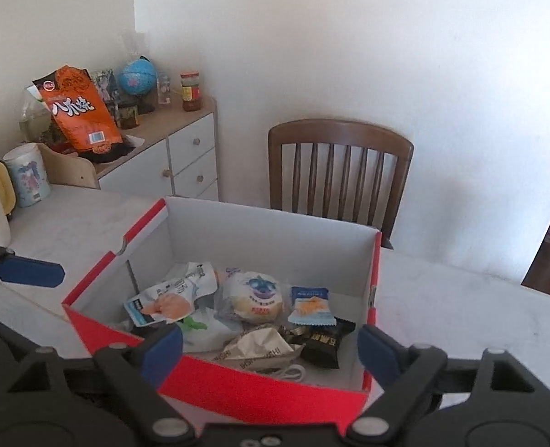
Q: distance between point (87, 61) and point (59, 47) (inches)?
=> Estimated: 5.4in.
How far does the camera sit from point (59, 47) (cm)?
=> Close to 77.5cm.
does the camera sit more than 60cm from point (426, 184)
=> yes
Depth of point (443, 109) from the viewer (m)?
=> Close to 0.912m.
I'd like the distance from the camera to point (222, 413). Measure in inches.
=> About 11.3in from the camera.
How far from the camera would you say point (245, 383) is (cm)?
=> The depth is 23.0cm.
